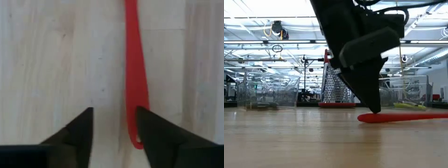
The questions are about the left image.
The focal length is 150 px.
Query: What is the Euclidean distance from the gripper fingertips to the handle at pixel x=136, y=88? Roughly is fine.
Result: About 3 centimetres.
